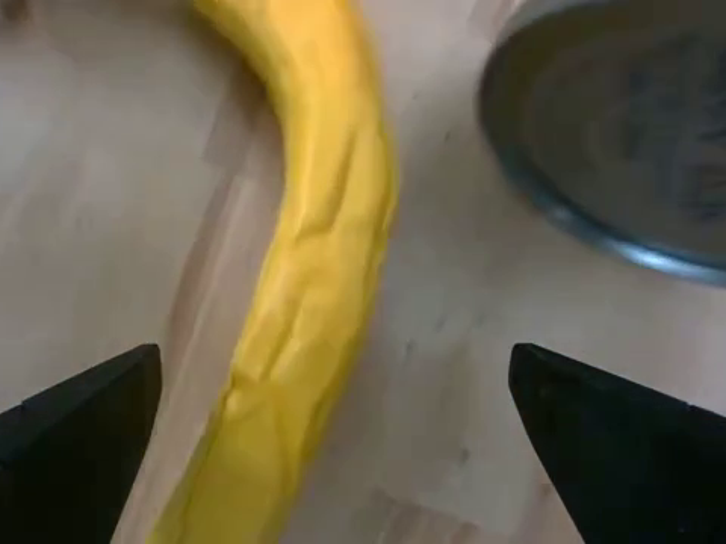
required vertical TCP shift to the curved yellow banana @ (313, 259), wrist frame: up 1 inch
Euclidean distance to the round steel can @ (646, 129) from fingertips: 3 inches
